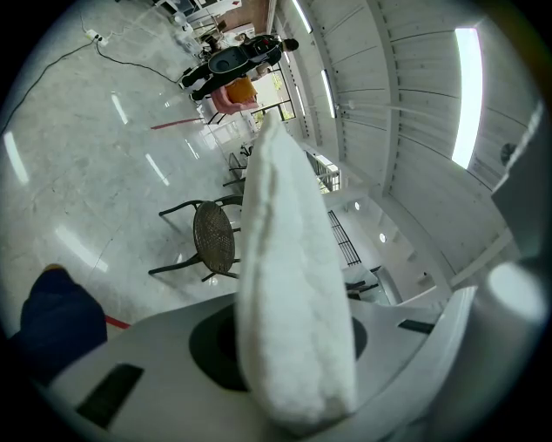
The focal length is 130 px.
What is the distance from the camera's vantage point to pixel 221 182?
162.7 centimetres

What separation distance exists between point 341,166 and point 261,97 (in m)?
4.327

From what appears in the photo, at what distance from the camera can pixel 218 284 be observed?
3.314 ft

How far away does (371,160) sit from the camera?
230.0 centimetres

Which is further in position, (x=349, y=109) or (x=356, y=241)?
(x=356, y=241)

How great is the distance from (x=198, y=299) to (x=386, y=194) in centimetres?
315.4

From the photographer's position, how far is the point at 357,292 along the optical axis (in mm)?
5230

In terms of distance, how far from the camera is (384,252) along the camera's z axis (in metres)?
5.650

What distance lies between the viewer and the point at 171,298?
1.866 ft

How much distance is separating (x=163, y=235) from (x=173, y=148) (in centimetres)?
75.9

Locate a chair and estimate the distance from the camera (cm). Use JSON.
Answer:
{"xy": [210, 238], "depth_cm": 58.5}

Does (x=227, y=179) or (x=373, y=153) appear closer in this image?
(x=227, y=179)

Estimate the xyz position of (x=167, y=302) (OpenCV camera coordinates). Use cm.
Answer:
(-59.6, 45.6, 53.0)

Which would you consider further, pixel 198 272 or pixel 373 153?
pixel 373 153

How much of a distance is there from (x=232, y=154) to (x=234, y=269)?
2.083 metres

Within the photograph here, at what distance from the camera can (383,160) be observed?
194.6cm

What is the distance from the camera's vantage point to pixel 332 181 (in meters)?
2.519

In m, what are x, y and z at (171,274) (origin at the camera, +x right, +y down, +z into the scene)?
(-0.621, 0.321, 0.633)
